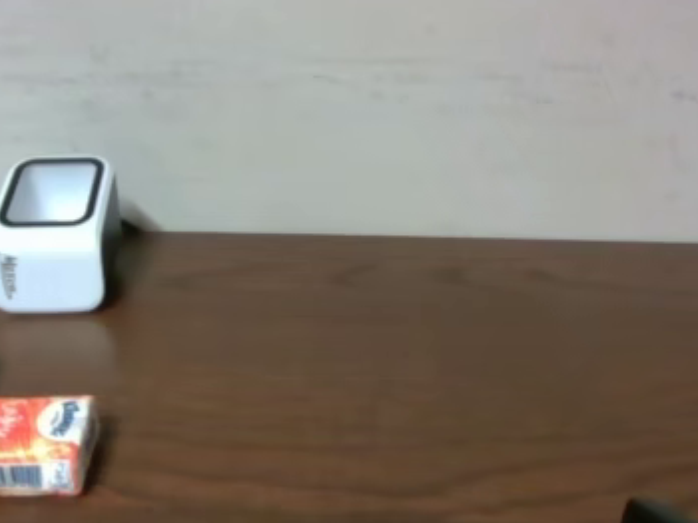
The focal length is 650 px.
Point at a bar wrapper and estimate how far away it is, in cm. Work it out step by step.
Location: (16, 442)
Endpoints: (12, 398), (12, 494)
Span in pixels = 494 − 398 = 96 px
True span ≈ 5.0 cm
Distance = focal length × true span ÷ span in pixels = 650 × 5.0 ÷ 96 = 33.9 cm
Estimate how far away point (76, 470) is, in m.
0.315
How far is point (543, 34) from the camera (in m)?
0.498
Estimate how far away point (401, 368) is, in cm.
41.7
